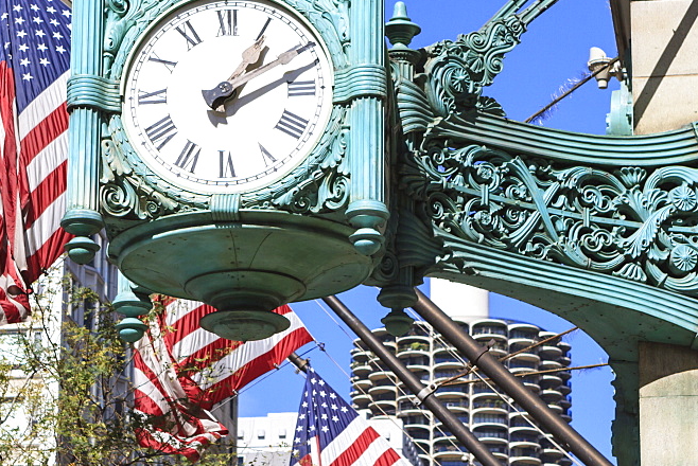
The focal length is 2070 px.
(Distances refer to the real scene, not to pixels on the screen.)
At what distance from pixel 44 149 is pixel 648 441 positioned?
1196 centimetres

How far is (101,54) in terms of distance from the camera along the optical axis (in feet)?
40.4

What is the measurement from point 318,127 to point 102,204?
134cm

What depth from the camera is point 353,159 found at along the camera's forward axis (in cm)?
1188

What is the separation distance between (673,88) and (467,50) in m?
1.55

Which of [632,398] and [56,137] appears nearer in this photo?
[632,398]

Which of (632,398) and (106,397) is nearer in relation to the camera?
(632,398)

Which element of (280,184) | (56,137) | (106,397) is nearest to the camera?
(280,184)

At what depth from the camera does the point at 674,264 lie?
12.7 m

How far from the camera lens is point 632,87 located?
13642 millimetres

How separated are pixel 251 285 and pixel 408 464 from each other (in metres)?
25.8

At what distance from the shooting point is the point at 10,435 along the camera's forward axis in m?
32.7

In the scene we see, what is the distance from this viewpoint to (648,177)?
12874 millimetres

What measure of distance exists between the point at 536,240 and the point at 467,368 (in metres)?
14.2

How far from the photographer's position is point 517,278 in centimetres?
1256

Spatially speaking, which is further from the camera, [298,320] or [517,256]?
[298,320]

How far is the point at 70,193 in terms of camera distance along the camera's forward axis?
12.1 meters

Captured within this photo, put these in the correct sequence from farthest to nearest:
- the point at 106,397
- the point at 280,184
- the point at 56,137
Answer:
the point at 106,397 → the point at 56,137 → the point at 280,184

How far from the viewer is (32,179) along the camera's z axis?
76.5 feet

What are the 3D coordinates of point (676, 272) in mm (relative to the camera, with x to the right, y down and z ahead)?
(2004, 243, 12693)

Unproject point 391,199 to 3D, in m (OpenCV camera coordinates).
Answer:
(0.26, -0.20, 12.35)

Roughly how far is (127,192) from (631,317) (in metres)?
3.16

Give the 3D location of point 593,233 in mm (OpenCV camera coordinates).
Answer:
(1501, 3, 12716)
